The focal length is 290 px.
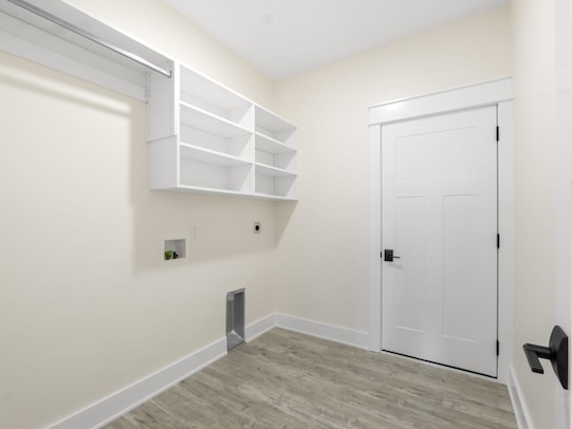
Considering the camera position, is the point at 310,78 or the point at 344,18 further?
the point at 310,78

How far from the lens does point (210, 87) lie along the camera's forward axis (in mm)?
2211

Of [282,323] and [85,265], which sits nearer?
[85,265]

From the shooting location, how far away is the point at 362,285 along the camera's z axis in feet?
9.27

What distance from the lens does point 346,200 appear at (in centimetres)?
291

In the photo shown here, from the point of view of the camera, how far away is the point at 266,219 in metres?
3.26

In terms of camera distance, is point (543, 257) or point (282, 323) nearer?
point (543, 257)

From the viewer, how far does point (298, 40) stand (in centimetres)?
263

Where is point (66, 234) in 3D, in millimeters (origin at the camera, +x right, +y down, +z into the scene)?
(-1244, 111, 1557)

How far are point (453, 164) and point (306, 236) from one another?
4.89 feet

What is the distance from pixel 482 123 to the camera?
2.37 metres

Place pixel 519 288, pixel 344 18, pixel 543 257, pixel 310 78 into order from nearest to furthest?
pixel 543 257
pixel 519 288
pixel 344 18
pixel 310 78

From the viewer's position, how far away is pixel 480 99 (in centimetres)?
234

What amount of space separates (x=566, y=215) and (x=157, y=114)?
81.7 inches

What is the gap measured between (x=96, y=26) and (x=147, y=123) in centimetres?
61

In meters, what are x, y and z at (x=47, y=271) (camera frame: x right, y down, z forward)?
(-1.29, 0.30, 1.48)

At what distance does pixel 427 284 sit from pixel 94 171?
8.75 feet

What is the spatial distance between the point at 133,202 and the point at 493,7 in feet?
9.90

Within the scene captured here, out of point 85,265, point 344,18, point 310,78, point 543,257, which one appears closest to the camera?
point 543,257

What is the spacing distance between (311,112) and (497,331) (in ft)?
8.30

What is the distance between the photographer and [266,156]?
3.23 meters

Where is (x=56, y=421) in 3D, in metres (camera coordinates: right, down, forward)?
(-1.26, 1.13, 1.50)

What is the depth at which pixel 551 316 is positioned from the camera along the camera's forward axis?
3.94ft
